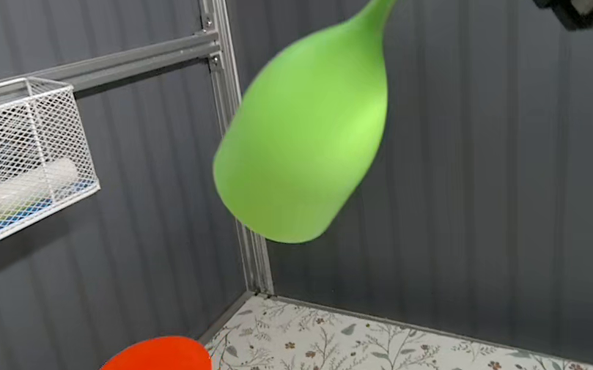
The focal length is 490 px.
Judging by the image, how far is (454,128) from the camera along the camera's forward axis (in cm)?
73.0

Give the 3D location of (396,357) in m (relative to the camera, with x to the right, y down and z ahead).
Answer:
(0.141, 0.235, 0.742)

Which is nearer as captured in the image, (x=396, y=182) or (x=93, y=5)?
(x=93, y=5)

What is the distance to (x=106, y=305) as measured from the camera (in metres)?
0.685

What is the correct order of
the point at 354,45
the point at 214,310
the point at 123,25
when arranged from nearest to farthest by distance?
1. the point at 354,45
2. the point at 123,25
3. the point at 214,310

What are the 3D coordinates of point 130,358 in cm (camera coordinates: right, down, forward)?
(-10.7, 10.4, 30.7)

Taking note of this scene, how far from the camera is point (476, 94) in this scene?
0.700 m

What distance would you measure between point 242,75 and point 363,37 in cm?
66.5

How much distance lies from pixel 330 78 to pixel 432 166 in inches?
22.40

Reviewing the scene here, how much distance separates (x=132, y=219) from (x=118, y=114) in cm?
14.7

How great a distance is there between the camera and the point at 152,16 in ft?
2.400

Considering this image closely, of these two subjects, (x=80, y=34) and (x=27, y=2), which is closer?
(x=27, y=2)

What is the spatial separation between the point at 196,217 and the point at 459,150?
43.5 centimetres

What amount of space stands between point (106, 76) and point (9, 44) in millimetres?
128

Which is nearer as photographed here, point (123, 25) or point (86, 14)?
point (86, 14)

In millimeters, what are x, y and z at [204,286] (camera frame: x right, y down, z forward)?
(-171, 171, 877)

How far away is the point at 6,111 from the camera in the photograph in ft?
1.365

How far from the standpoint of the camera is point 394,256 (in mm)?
849

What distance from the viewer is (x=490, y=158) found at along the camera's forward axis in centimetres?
72.2

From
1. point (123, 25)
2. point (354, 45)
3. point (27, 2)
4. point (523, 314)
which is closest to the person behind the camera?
point (354, 45)

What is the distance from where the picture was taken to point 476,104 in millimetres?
704

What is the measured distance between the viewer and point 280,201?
0.795ft

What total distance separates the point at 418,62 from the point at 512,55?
4.60 inches
